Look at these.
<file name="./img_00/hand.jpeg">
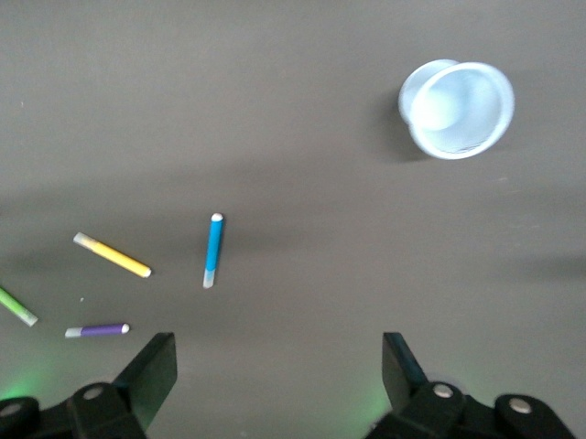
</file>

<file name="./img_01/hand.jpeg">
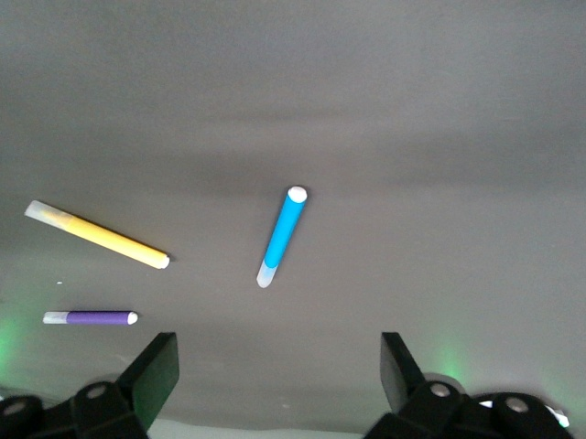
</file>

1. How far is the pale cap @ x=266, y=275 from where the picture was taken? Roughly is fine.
361 millimeters.
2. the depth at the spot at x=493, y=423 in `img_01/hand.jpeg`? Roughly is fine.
96 millimeters.
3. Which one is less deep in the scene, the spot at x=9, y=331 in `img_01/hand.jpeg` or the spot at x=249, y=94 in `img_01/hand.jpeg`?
The spot at x=249, y=94 in `img_01/hand.jpeg`.
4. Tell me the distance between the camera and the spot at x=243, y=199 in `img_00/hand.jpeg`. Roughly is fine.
516 millimeters.
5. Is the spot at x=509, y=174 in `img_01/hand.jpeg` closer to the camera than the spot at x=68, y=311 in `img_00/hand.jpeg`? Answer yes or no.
Yes.
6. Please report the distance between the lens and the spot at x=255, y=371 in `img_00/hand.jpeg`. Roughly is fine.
666 millimeters.
